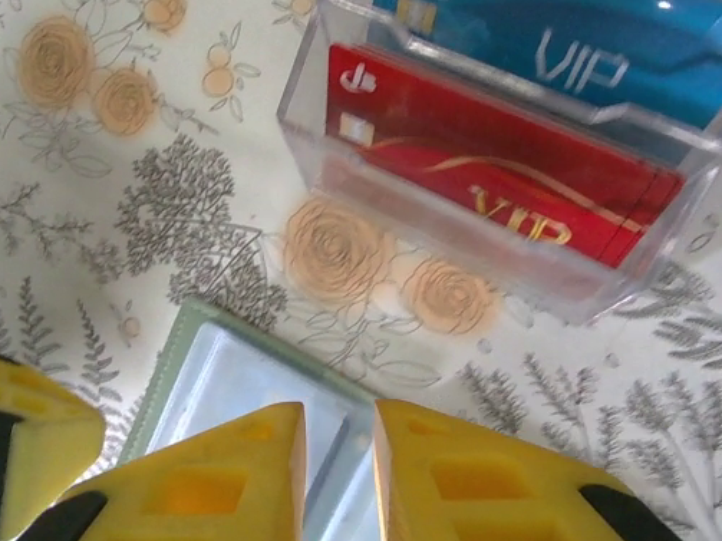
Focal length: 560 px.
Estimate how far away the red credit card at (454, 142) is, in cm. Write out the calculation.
Actual span: about 9.0 cm
Endpoints: (328, 89), (650, 225)
Apparent span = sqrt((650 - 328)^2 + (225 - 89)^2) = 350 px
Distance = focal length * actual span / apparent span = 560 * 9.0 / 350 = 14.4 cm
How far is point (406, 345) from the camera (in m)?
0.19
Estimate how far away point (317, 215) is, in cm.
20.0
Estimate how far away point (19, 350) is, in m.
0.24
